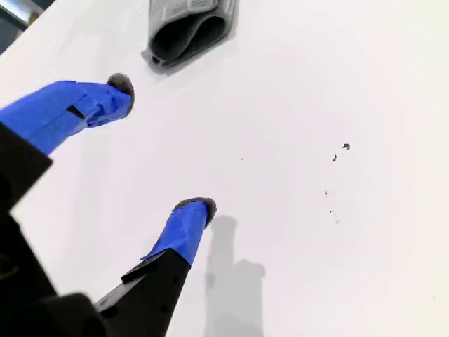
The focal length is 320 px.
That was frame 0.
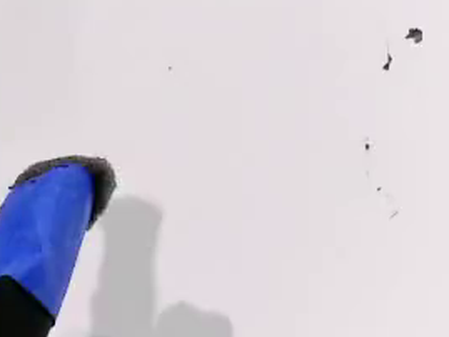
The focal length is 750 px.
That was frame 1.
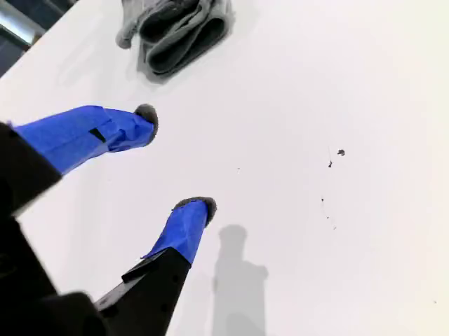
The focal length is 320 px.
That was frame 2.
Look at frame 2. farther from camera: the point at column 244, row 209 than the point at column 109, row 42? No
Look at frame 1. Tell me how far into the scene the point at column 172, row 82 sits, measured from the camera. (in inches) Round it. 8
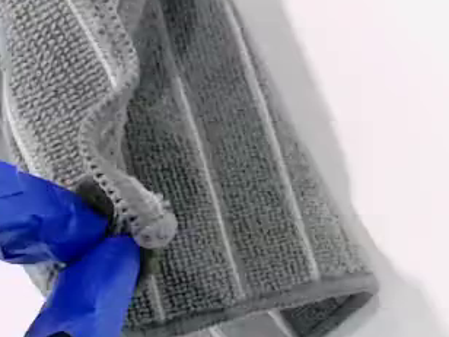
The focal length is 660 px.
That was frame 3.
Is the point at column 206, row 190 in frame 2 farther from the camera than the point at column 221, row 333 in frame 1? Yes
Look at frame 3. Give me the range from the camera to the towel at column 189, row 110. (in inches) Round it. 9
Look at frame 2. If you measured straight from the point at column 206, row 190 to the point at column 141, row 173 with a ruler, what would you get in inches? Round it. 3
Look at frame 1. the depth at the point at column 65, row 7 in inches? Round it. 9
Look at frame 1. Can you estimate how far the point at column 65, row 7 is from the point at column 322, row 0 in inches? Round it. 3
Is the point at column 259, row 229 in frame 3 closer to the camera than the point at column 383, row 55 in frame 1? No
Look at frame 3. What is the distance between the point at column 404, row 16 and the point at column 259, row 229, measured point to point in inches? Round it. 3
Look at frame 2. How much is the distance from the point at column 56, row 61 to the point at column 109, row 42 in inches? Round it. 5
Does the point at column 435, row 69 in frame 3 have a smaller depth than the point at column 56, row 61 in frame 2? Yes
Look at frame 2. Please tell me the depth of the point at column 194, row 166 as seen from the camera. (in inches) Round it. 8
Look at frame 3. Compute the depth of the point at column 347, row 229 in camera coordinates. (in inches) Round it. 9
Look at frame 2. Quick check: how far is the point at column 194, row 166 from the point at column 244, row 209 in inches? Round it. 2
